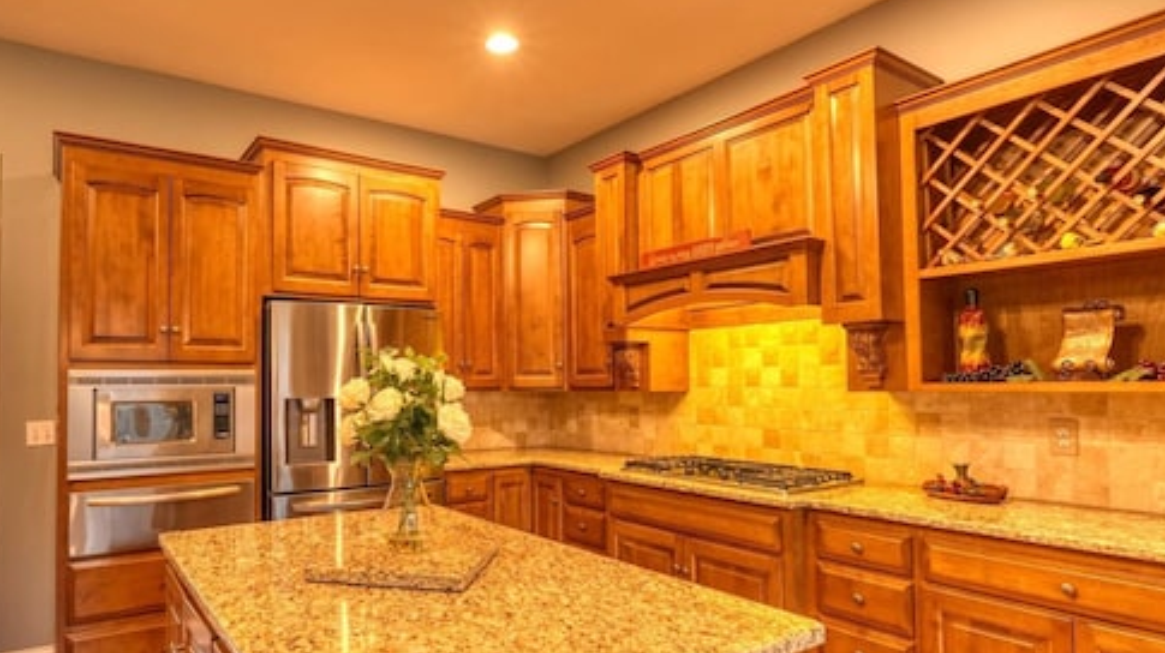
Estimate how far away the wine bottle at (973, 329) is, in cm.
253.7
